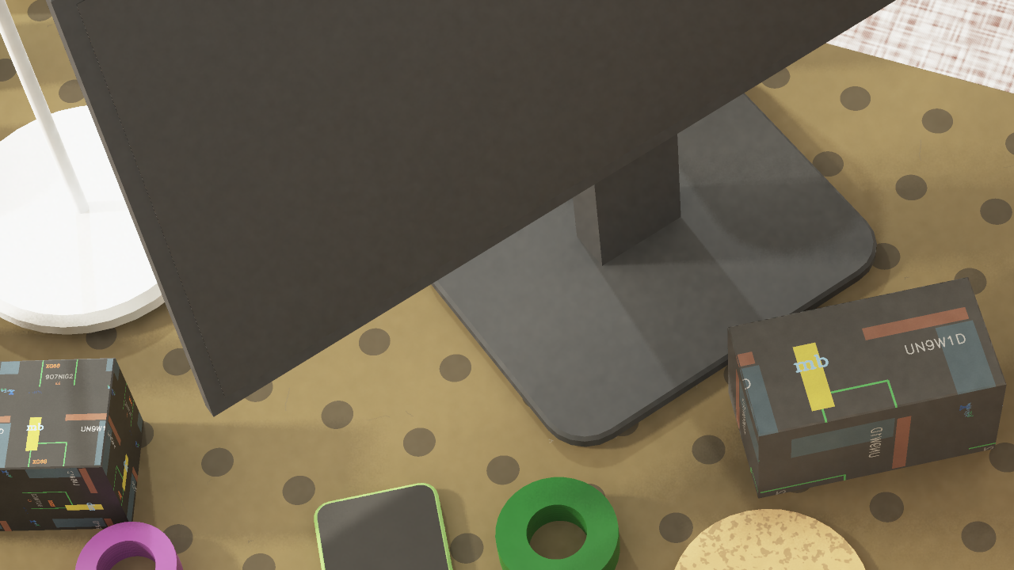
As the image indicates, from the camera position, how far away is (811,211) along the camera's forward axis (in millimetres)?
1342

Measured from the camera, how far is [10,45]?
1239 mm

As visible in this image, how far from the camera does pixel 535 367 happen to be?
1303mm

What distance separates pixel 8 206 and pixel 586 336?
35.2 cm

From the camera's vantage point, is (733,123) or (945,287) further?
(733,123)

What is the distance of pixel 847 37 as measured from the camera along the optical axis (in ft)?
7.178

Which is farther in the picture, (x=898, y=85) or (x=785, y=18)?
(x=898, y=85)

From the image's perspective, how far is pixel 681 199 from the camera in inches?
53.32

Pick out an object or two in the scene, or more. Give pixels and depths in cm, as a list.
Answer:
- box [864,387]: 120.9 cm

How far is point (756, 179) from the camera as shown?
1357 mm

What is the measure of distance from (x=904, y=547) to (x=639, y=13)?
12.46 inches

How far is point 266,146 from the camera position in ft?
3.470

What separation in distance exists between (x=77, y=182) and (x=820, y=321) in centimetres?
43.4

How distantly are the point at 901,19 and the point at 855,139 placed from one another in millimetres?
847

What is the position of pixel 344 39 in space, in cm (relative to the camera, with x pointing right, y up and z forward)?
(-7.1, 10.7, 103.6)

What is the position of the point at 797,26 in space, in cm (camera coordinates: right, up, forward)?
(15.4, 13.7, 125.3)

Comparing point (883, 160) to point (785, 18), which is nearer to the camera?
point (785, 18)

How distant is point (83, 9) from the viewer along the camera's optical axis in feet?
3.039
